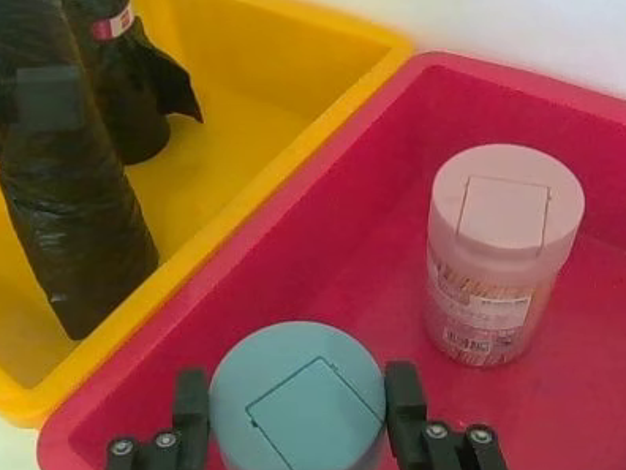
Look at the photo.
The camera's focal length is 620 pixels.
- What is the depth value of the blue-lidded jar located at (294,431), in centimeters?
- 15.0 centimeters
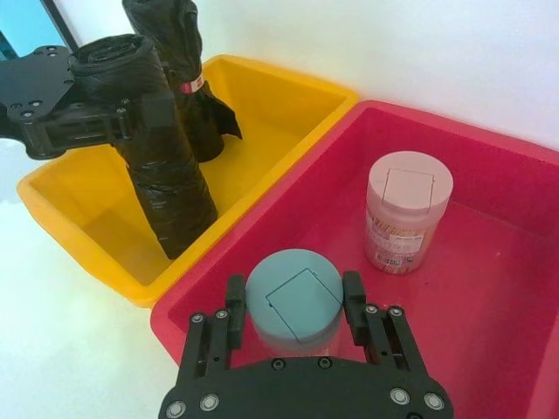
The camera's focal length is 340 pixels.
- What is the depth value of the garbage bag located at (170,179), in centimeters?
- 24.5 centimeters
